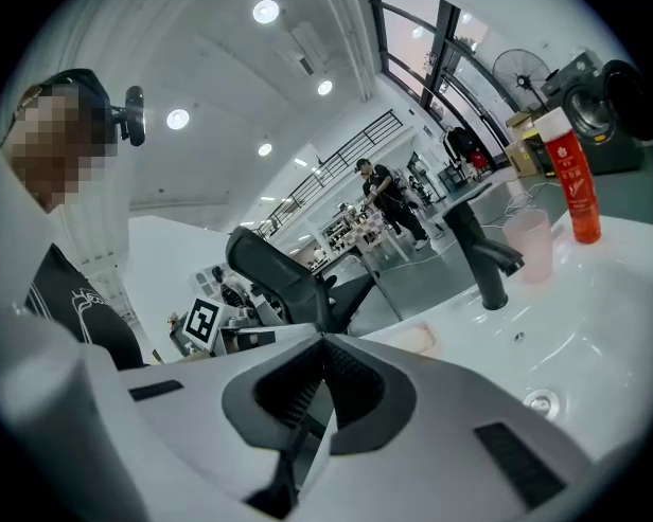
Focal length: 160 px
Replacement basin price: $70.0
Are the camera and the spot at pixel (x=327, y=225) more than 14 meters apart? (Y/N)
N
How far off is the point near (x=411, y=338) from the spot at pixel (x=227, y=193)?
roughly 8.2 meters
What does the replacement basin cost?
The replacement basin costs $70.0.
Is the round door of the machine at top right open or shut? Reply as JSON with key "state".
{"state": "open"}
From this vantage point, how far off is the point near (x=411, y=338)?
roughly 0.3 meters
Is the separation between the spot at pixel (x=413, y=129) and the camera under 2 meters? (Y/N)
N
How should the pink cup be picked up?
Grip it gently around its sides and keep it level in case there is something in it.
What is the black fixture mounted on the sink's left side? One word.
Faucet
